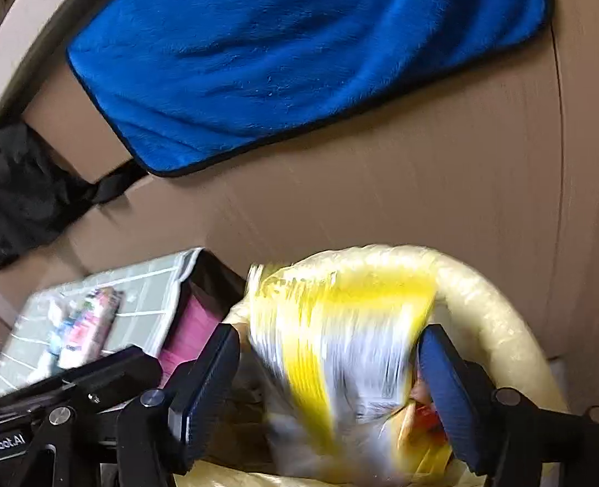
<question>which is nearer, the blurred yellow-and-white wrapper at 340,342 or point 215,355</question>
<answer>point 215,355</answer>
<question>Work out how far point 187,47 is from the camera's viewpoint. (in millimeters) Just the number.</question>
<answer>206</answer>
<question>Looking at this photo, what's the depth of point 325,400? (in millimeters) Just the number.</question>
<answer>129</answer>
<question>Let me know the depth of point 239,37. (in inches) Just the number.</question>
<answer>7.8</answer>
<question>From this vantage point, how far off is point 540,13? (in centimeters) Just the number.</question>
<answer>14.0</answer>
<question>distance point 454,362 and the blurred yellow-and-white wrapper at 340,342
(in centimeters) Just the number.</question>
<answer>4.5</answer>
